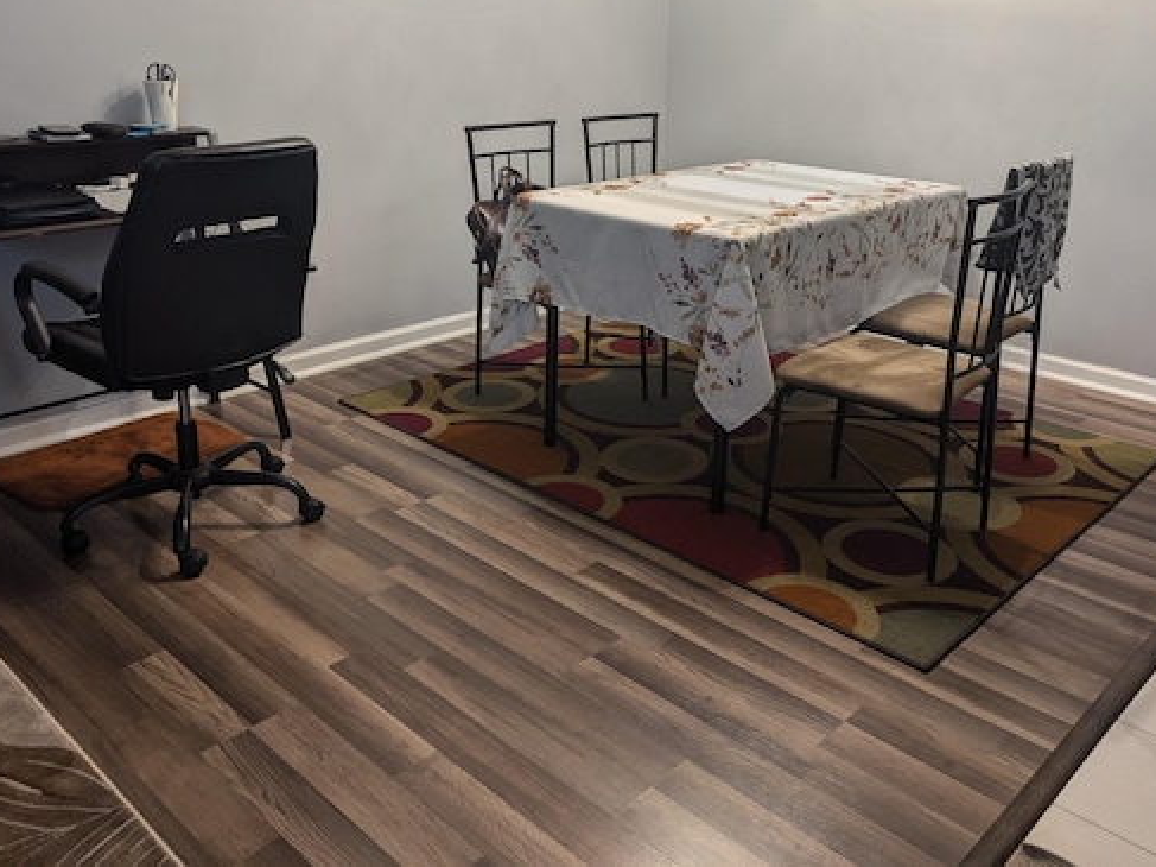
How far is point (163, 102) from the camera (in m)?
3.211
